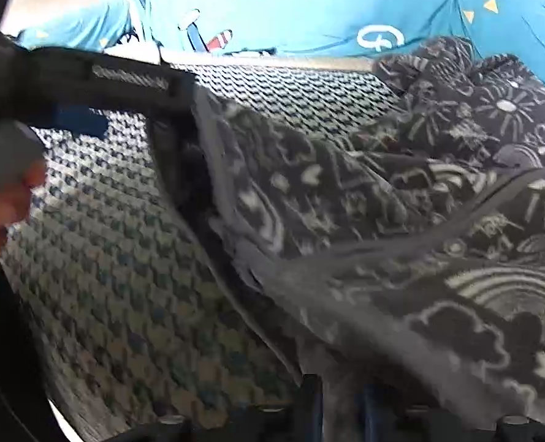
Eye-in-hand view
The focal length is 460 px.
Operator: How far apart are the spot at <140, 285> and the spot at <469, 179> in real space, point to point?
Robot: 23.1 cm.
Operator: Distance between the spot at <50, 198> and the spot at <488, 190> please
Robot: 41.7 cm.
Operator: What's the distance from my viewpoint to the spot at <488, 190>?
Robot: 27.0 cm.
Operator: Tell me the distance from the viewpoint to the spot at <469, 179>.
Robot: 28.0 cm.
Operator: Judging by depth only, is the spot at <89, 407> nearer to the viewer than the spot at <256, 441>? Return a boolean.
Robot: False
